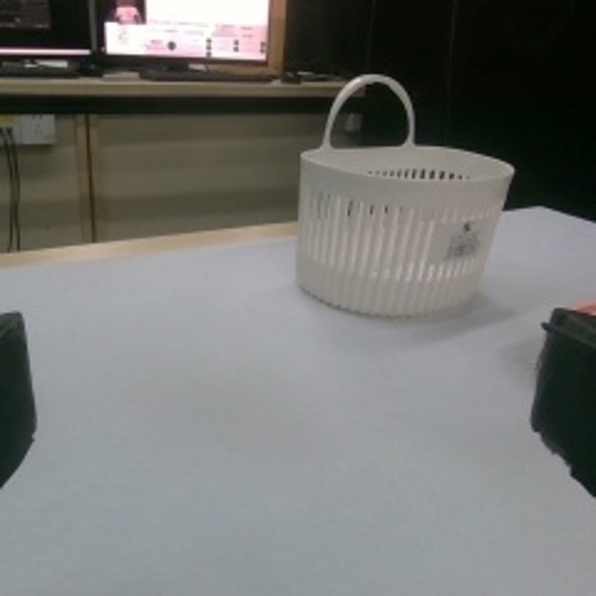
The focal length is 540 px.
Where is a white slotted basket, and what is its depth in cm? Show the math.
Location: (398, 204)
Edges: (301, 173), (493, 232)
Size in the image = sqrt((493 - 301)**2 + (232 - 173)**2) = 201 px
Actual size ~ 14.2 cm
Depth = focal length * actual size / size in the image = 540 * 14.2 / 201 = 38.1 cm
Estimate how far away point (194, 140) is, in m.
1.590
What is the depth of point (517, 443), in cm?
26.9
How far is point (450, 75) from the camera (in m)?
1.324
